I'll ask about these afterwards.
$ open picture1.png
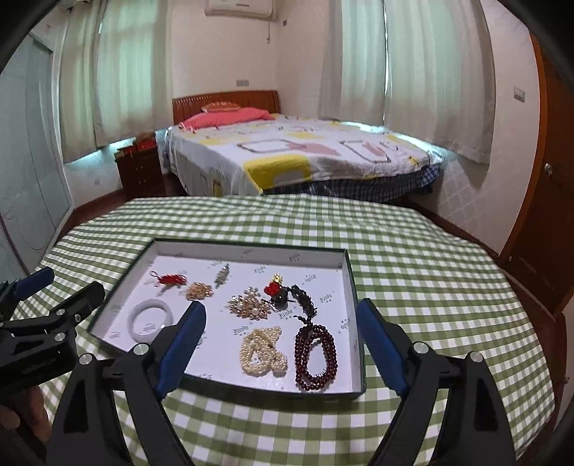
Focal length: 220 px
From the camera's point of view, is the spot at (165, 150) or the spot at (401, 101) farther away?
spot at (165, 150)

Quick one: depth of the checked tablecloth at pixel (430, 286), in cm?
29.3

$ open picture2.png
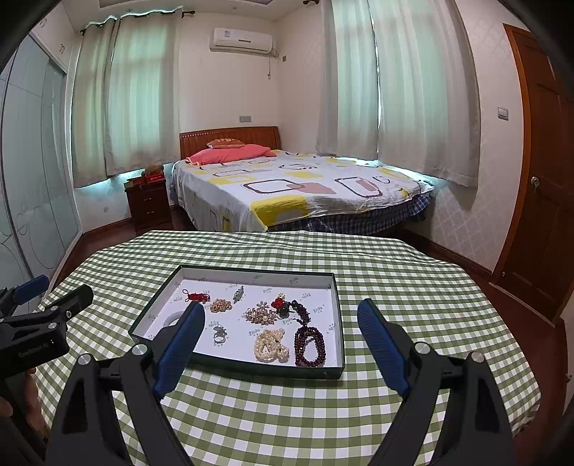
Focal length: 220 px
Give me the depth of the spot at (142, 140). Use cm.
190.7

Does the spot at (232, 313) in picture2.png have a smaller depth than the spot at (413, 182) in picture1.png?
yes

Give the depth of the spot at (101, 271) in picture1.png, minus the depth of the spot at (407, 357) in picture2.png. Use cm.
25.8

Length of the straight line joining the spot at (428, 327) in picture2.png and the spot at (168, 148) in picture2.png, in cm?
266.5

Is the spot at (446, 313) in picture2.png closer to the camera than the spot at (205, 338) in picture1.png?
no

